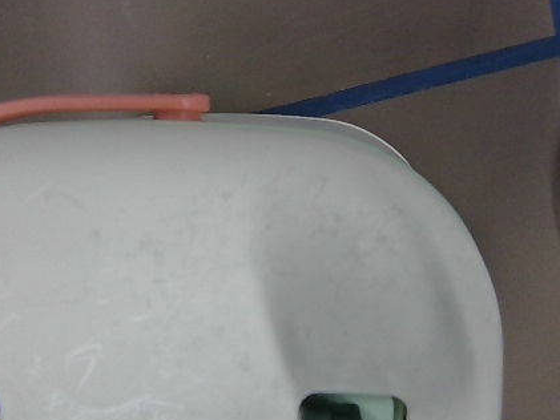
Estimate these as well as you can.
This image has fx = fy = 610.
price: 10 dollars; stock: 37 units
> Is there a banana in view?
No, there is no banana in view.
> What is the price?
10 dollars
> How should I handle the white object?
Grip it gently and steadily, as its surface looks smooth and could slip.
> How far is the spot at (192,283) from me, looking through this camera? Tell me briefly.
5.8 inches from the camera.
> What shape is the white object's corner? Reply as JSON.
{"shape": "rounded"}
